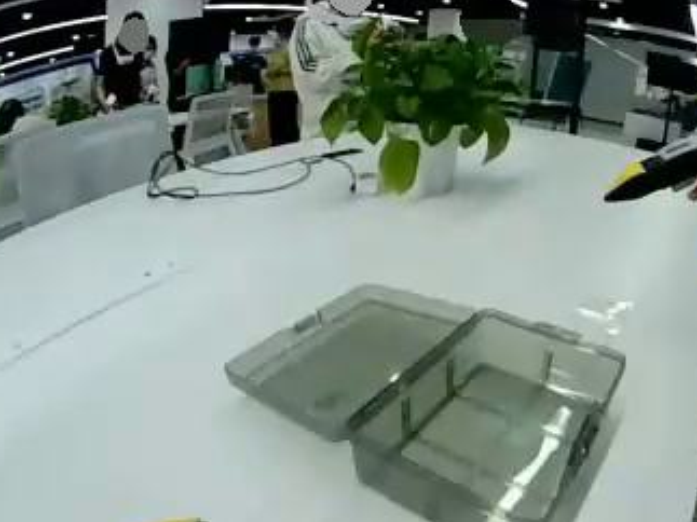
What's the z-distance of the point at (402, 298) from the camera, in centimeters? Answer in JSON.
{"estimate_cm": 38.4}

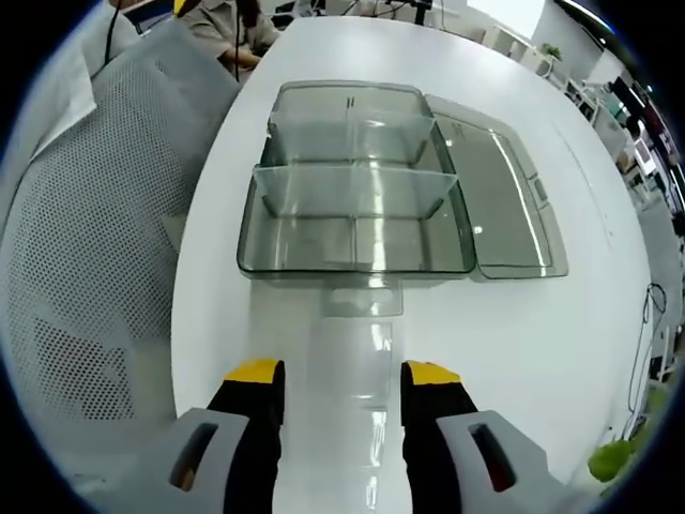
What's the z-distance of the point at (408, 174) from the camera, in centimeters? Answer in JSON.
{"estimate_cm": 10.8}

